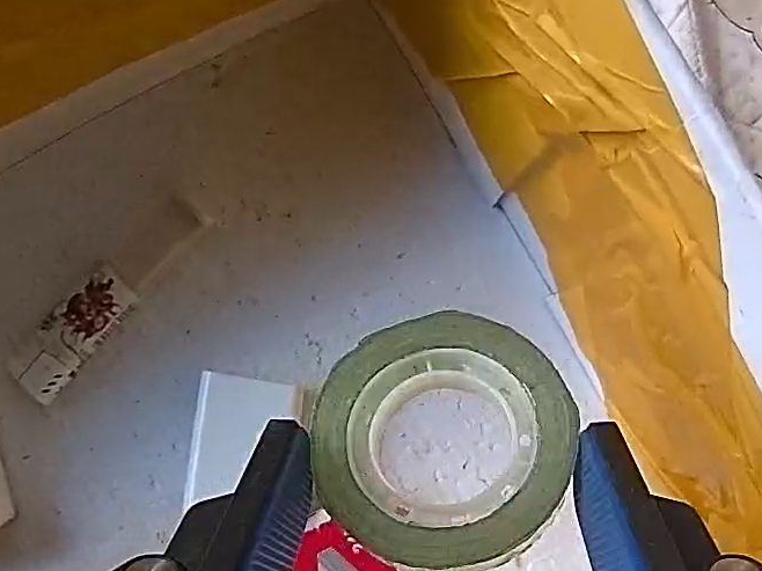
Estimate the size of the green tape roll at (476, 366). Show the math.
Real span ≈ 4.6 cm
Edge pixels: (362, 542), (525, 339)
Span in the image = √((525 - 362)² + (542 - 339)²) = 260 px
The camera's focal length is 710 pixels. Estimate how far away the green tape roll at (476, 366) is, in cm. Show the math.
Distance = focal length · real span / span in the image = 710 · 4.6 / 260 = 12.6 cm
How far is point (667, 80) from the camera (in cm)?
11.8
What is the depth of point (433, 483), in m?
0.211
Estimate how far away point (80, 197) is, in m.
0.207
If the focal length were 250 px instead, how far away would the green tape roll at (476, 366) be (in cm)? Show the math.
Distance = focal length · real span / span in the image = 250 · 4.6 / 260 = 4.4 cm
